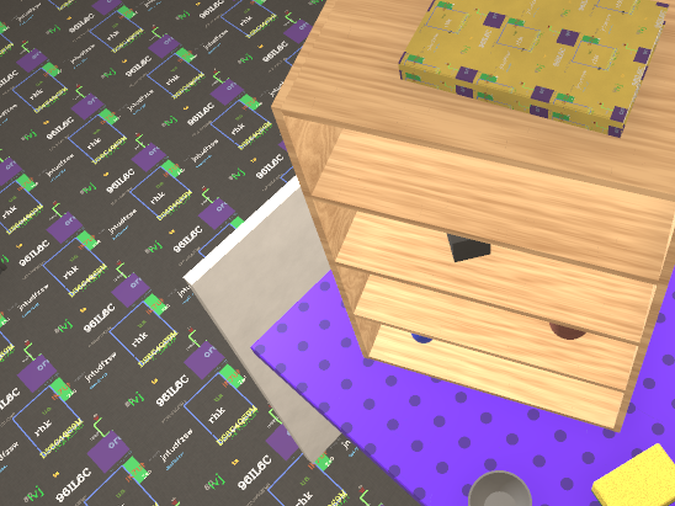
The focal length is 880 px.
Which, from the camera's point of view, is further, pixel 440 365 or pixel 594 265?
pixel 440 365

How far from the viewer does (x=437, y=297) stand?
1.207 m

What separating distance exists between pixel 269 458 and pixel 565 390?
0.994m

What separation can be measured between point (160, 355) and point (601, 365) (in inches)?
55.06

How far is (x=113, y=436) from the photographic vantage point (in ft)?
7.142

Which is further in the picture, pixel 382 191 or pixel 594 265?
pixel 382 191

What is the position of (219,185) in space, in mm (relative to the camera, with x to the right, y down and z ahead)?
(-332, -192, 2505)

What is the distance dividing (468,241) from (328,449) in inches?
45.54

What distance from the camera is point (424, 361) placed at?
1324 millimetres

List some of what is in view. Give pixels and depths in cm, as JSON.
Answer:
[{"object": "bowl", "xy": [499, 502], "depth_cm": 120.7}, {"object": "book", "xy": [536, 46], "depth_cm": 79.2}]

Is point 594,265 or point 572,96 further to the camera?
point 594,265

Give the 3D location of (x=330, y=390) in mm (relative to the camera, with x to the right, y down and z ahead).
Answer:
(-10, 209, 1338)

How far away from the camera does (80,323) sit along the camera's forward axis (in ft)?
7.726

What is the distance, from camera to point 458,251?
40.90 inches

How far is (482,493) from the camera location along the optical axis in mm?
1210

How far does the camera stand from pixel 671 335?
1.285 m

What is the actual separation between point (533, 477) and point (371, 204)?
518 mm

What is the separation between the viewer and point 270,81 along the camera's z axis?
2670 mm
